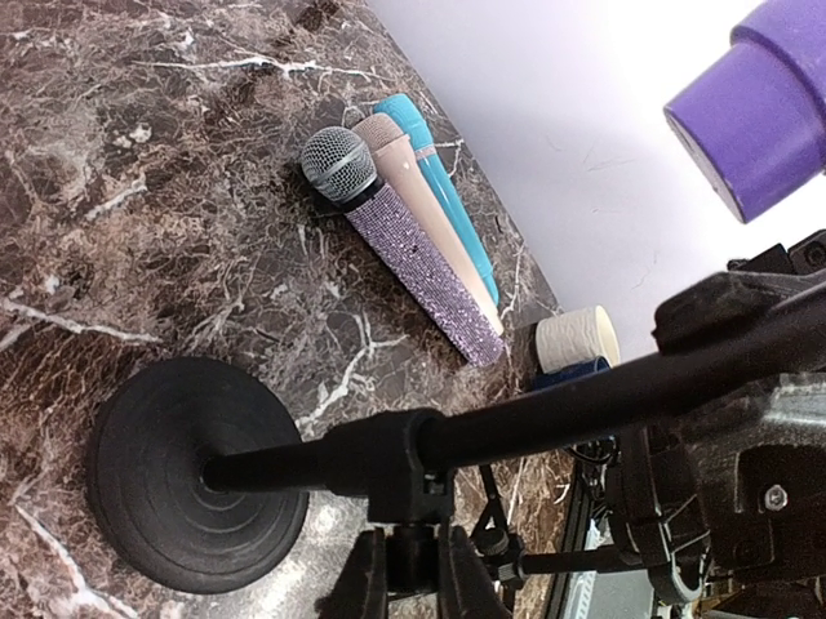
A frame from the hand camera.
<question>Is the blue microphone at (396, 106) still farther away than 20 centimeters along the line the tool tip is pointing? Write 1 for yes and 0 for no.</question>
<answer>1</answer>
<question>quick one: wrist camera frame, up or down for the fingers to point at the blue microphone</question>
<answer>up</answer>
